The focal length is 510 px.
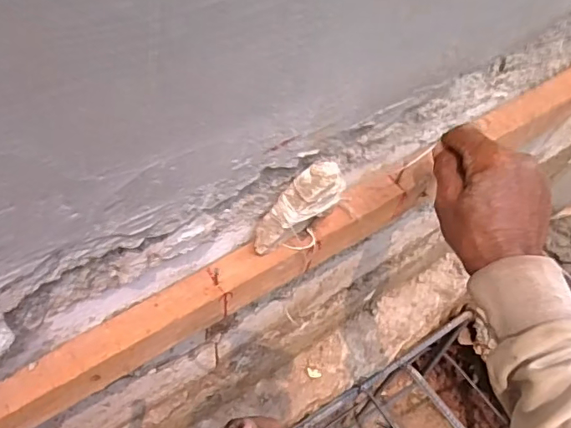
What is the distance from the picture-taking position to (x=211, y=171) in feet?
1.150

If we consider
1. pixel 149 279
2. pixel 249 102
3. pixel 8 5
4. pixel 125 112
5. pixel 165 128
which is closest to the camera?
pixel 8 5

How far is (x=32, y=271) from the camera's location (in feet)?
0.985

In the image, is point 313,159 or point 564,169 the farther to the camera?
point 564,169

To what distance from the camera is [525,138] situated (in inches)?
24.31

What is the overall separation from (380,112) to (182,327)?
24.5cm

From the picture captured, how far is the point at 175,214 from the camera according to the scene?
0.356 m

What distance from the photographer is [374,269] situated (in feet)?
2.679

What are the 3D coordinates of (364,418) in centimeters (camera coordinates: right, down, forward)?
(21.7, 57.4, 140.8)

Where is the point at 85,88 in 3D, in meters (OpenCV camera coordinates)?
(-0.094, -0.058, 0.236)

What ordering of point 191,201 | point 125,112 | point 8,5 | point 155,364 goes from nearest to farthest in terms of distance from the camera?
point 8,5
point 125,112
point 191,201
point 155,364

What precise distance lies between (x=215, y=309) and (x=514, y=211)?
250 mm

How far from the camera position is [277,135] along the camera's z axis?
368 millimetres

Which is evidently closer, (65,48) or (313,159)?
(65,48)

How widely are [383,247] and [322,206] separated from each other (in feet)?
1.091

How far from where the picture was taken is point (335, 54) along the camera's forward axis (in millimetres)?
344

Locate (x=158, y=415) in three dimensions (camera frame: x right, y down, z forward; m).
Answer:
(-0.175, 0.278, 0.662)

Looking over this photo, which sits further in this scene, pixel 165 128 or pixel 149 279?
pixel 149 279

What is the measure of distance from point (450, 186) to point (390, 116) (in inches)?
3.08

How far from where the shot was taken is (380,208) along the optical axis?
510 mm

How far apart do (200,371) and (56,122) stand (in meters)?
0.489

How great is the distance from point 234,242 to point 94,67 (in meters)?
0.244

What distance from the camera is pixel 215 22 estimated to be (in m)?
0.266
